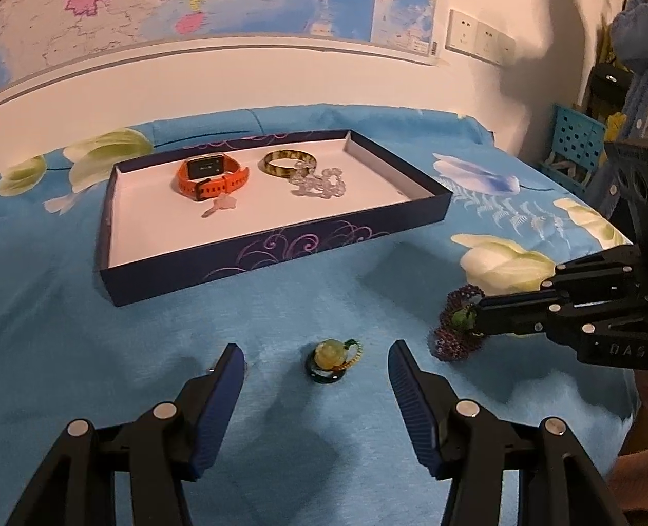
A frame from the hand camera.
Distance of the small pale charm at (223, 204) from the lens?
26.7 centimeters

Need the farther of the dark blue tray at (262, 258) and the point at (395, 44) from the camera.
the point at (395, 44)

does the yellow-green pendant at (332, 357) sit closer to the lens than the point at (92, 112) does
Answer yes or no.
yes

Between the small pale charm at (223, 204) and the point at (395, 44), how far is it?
41.2 centimeters

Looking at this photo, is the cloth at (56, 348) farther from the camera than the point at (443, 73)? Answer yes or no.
no

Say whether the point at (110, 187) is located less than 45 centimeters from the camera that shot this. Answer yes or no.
yes

